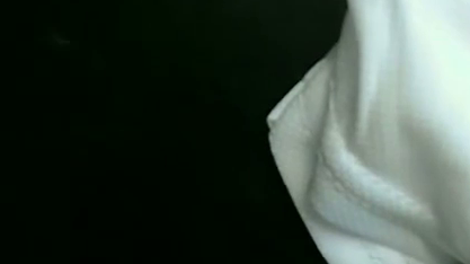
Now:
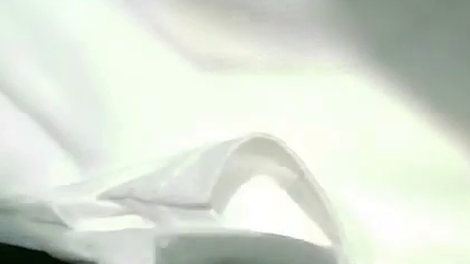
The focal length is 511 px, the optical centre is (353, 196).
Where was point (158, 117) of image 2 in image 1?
out of view
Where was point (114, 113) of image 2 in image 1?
out of view
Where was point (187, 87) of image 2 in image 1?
out of view
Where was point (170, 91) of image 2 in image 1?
out of view
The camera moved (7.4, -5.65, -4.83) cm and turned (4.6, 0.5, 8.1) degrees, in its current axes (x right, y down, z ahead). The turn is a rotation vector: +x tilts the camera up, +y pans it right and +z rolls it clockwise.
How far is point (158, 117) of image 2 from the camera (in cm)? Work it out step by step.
Same point in image 1: out of view, so can't triangulate
Depth by eye ≈ 14.1 cm
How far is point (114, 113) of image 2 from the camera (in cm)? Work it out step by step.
Same point in image 1: out of view, so can't triangulate
Depth by eye ≈ 14.0 cm
